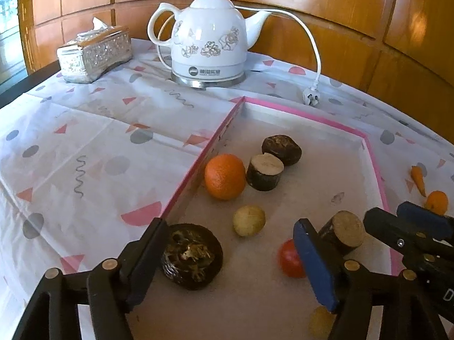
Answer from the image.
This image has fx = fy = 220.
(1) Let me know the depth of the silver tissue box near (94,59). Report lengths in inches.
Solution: approximately 14.5 in
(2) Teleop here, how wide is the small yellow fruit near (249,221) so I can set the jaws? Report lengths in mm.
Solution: approximately 26 mm
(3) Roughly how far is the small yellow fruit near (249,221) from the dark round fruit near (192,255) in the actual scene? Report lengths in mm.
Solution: approximately 52 mm
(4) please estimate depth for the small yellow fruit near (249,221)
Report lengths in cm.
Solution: approximately 15.8 cm
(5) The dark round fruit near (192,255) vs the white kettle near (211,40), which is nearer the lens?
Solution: the dark round fruit
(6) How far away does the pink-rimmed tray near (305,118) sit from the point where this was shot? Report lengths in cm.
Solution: approximately 28.3 cm
